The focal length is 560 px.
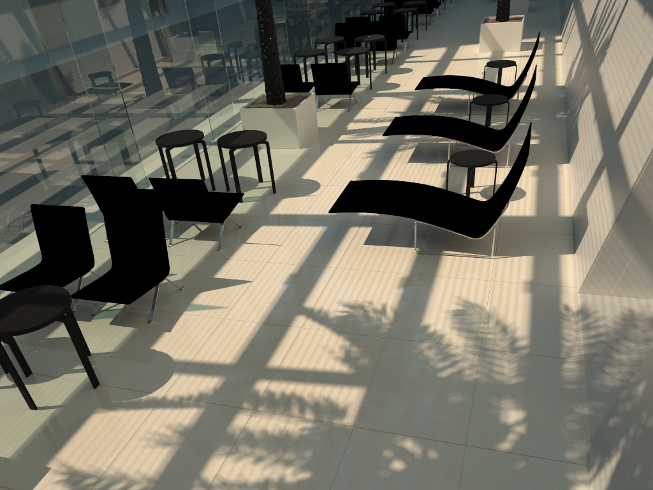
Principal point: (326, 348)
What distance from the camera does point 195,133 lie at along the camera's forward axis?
26.0 ft

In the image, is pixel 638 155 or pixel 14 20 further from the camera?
pixel 14 20

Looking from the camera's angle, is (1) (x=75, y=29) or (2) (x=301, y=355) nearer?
(2) (x=301, y=355)

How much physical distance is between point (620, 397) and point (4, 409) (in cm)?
471

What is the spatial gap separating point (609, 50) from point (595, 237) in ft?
12.4

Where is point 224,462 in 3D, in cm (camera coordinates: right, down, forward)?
(-73, 82, 400)

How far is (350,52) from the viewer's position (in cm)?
1163

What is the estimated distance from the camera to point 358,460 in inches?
154

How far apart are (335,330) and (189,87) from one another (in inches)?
241

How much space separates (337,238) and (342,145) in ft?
11.3

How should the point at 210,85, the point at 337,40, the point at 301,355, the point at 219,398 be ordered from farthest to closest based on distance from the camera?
the point at 337,40 > the point at 210,85 > the point at 301,355 > the point at 219,398

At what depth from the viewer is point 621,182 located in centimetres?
496

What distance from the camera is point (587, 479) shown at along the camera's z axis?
3.62 meters

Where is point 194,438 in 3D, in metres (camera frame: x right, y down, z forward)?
(-1.00, 0.68, 4.21)

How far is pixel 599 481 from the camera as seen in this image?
344 centimetres

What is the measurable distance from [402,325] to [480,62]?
10.9 metres

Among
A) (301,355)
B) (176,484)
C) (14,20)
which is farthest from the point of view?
(14,20)

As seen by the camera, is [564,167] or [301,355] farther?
[564,167]

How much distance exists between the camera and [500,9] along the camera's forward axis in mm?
13849

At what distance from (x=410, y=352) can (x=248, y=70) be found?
8515mm

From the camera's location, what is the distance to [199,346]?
515 cm

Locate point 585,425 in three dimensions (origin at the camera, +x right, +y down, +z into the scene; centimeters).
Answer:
(186, 55, 398)

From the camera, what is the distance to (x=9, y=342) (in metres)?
4.77
